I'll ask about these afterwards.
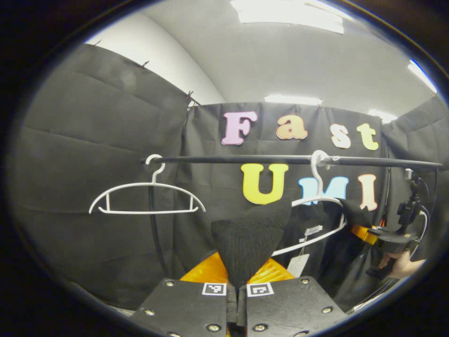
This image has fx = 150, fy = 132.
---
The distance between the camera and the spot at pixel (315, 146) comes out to 115.5 cm.
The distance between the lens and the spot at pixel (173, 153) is 143.9 cm.
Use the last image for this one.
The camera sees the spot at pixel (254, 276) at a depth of 7.4 cm.
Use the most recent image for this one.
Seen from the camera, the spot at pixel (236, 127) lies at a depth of 149.3 cm.
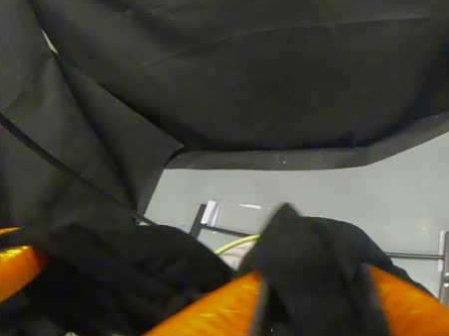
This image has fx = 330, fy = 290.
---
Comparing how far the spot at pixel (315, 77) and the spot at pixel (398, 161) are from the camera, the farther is the spot at pixel (398, 161).
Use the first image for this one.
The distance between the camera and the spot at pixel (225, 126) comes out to 154.3 cm.
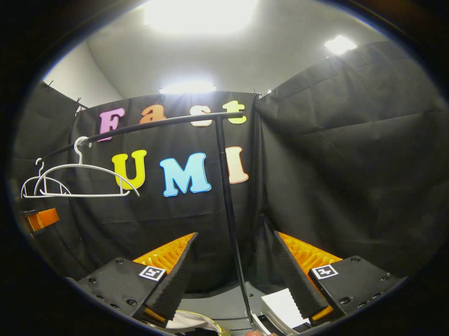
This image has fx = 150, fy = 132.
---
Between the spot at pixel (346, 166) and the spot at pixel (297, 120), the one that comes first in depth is the spot at pixel (346, 166).
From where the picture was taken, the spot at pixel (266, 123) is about 107.8 cm away.
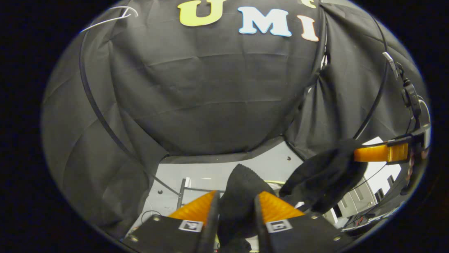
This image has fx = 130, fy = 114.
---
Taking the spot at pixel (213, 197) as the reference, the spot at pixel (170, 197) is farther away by 41.9 cm.
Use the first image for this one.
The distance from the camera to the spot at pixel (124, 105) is 90.6 cm.
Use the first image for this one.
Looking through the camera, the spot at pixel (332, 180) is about 100.5 cm away.
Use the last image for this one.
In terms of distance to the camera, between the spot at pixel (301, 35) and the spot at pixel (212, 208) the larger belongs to the spot at pixel (301, 35).
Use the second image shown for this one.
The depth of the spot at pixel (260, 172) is 112.4 cm.
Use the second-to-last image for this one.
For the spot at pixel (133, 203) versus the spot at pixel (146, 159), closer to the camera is the spot at pixel (133, 203).
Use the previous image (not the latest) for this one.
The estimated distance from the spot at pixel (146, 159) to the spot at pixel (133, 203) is 37.0 cm.
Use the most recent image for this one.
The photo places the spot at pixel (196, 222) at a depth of 7.0 cm.
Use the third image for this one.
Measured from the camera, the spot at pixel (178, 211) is 89.0 cm away.
